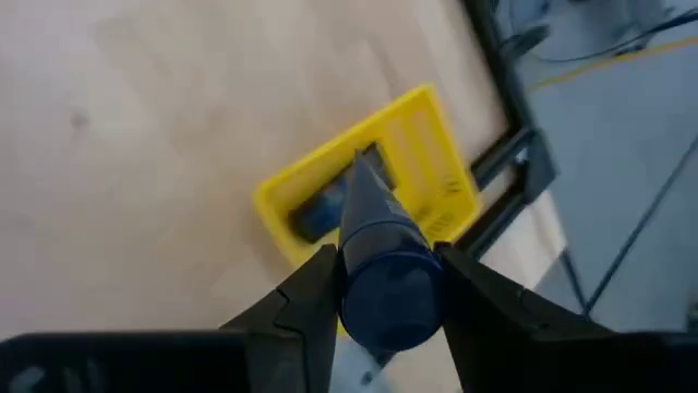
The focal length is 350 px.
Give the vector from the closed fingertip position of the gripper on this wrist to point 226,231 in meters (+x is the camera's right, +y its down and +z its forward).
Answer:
(-0.093, 0.003, 0.130)

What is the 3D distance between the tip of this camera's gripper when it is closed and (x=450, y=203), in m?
0.196

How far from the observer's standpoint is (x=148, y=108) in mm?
213

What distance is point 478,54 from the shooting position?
0.359 metres

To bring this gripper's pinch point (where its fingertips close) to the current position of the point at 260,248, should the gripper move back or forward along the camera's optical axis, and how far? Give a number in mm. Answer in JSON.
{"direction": "forward", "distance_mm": 143}

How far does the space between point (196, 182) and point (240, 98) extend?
63 millimetres

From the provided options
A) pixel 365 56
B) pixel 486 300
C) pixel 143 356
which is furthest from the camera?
pixel 365 56

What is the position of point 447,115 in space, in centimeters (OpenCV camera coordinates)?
(9.3, -8.0, 34.1)

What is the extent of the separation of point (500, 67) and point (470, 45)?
0.040 metres

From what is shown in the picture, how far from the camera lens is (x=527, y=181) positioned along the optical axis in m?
0.373

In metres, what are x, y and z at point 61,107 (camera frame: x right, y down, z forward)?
(-0.156, -0.050, 0.191)

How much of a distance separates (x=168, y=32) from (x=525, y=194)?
0.345 metres

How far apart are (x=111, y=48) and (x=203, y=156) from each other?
7.7cm

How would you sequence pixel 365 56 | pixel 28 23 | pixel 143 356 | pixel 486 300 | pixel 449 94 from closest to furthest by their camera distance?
pixel 143 356 < pixel 486 300 < pixel 28 23 < pixel 365 56 < pixel 449 94

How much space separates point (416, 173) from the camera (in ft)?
0.980

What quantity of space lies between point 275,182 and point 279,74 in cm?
7.9

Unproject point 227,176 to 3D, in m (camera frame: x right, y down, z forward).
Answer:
(-0.082, -0.015, 0.238)

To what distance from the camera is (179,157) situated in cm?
22.2

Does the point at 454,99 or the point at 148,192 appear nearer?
the point at 148,192

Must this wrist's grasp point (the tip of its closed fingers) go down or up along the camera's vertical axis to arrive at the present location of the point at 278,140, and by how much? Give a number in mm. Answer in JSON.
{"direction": "up", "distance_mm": 61}

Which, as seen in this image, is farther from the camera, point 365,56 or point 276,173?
point 365,56

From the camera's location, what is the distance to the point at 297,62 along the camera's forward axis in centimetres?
26.0

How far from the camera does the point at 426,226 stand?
0.295 metres

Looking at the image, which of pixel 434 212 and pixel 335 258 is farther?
pixel 434 212

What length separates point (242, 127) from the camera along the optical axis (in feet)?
0.793

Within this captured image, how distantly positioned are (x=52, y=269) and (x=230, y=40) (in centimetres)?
17.0

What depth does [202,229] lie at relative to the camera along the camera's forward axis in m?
0.231
